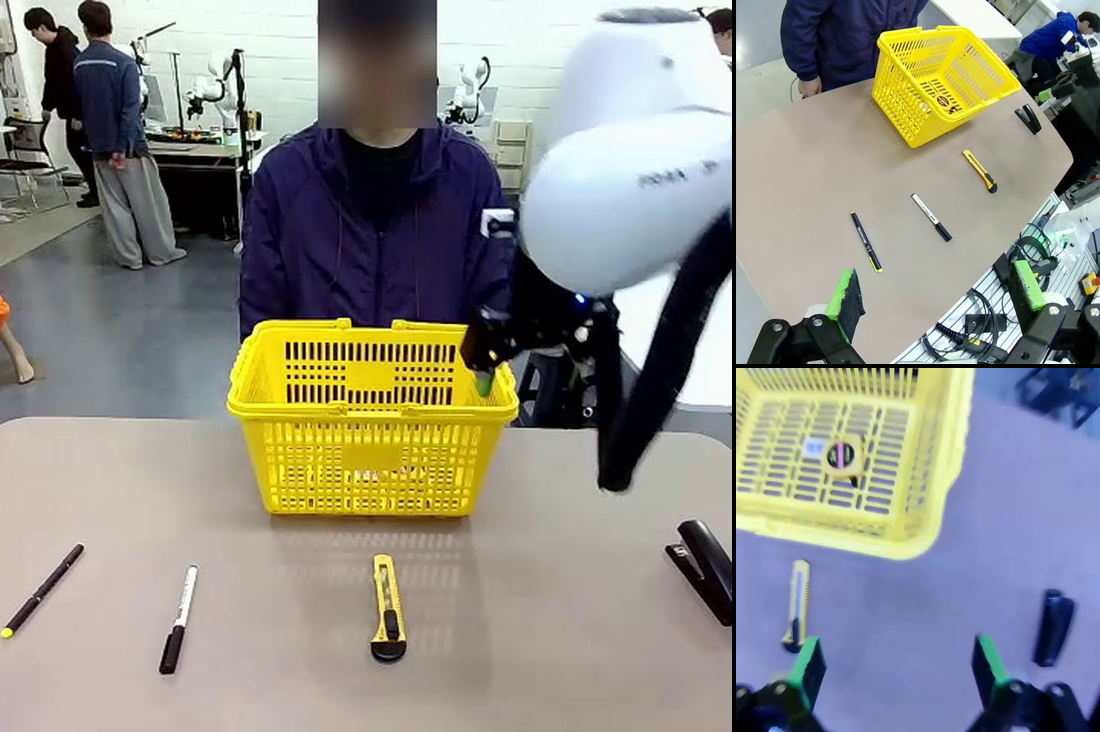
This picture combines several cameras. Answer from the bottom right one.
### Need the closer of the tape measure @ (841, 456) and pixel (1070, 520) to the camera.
The tape measure @ (841, 456).

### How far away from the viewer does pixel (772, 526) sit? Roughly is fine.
7 in.

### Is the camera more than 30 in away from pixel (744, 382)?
No.

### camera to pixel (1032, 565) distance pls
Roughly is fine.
16 in.

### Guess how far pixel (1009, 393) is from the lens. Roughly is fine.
51 in.

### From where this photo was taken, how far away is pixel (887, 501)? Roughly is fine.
15 in.

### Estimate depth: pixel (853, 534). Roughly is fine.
8 in.

